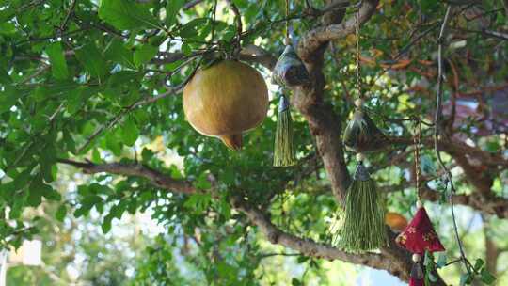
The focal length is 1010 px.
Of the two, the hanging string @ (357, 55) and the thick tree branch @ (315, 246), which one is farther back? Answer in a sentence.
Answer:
Given the hanging string @ (357, 55) and the thick tree branch @ (315, 246), the farther one from the lens is the thick tree branch.
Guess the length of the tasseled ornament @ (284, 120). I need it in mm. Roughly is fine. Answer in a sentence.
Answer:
Along its longest axis, the tasseled ornament @ (284, 120) measures 135 millimetres.
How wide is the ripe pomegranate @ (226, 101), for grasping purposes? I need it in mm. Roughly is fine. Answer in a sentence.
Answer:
Width-wise, the ripe pomegranate @ (226, 101) comes in at 85 millimetres.
